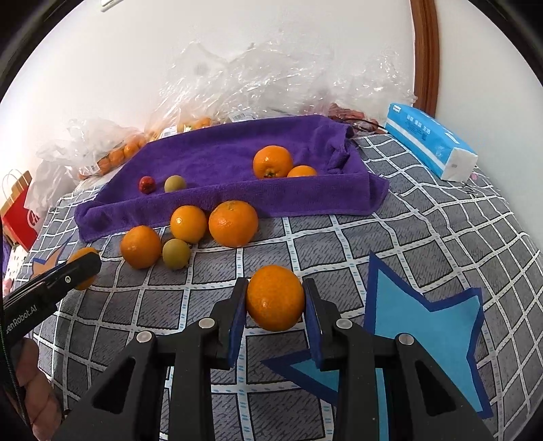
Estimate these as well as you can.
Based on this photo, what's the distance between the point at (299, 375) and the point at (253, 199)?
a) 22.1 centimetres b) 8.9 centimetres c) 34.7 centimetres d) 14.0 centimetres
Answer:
d
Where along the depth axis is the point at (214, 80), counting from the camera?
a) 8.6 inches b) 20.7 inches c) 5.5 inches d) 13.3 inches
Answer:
d
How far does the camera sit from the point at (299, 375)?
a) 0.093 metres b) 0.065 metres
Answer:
a
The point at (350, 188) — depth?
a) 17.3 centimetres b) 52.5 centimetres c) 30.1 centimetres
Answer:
a
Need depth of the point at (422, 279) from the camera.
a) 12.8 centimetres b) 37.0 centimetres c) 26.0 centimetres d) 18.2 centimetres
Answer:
a
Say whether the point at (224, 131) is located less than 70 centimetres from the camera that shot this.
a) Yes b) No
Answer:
a
